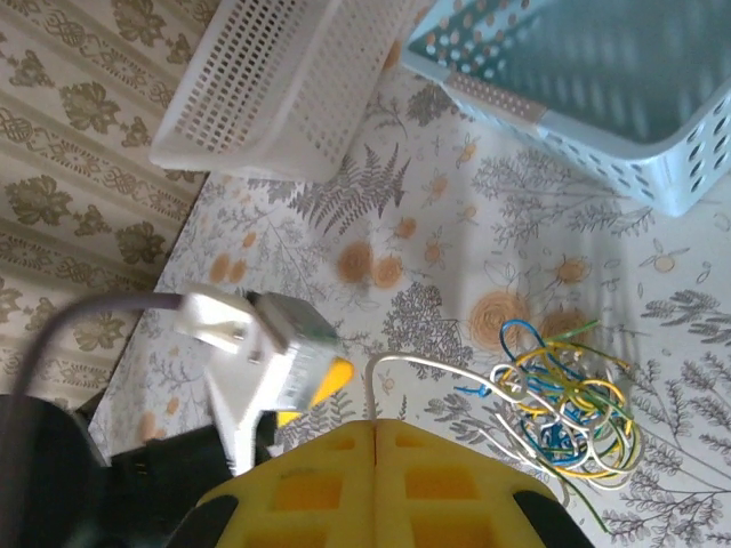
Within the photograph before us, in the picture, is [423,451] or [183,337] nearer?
[423,451]

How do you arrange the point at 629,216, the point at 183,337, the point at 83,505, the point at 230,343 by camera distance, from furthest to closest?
the point at 183,337 → the point at 629,216 → the point at 230,343 → the point at 83,505

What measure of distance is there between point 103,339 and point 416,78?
0.57m

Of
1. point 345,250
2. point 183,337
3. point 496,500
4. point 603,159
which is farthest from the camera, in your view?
point 183,337

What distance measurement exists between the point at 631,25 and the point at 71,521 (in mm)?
396

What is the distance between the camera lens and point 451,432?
0.28 meters

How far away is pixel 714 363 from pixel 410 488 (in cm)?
21.5

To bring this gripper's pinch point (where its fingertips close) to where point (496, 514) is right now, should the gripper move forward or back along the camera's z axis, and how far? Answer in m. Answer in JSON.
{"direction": "back", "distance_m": 0.035}

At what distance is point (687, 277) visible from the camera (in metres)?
0.23

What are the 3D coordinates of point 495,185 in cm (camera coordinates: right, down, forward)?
(9.3, -6.5, 32.9)

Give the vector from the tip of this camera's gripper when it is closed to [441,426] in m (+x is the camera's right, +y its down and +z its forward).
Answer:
(0.046, 0.063, 0.194)

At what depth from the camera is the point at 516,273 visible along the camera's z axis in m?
0.29

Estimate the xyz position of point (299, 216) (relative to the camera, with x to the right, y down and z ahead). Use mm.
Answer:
(-72, -60, 467)

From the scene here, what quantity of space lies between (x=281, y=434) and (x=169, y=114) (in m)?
0.40

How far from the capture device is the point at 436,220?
35.1 centimetres

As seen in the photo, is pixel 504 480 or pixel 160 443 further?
pixel 160 443

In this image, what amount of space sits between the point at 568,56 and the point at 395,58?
0.19 metres

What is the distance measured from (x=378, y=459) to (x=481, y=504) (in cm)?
1.9

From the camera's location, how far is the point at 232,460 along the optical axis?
0.19 m

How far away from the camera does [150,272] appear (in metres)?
0.69

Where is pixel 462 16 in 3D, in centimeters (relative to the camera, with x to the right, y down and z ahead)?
(6.8, -18.9, 32.5)

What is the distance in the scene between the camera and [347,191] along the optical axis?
43.3 centimetres

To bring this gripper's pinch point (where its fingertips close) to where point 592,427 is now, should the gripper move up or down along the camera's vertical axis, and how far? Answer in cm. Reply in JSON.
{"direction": "down", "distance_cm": 4.2}

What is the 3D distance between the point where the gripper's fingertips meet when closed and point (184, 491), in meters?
0.13

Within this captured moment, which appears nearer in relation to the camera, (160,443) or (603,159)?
(160,443)

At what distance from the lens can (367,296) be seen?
36.9cm

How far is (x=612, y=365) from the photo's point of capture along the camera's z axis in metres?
0.24
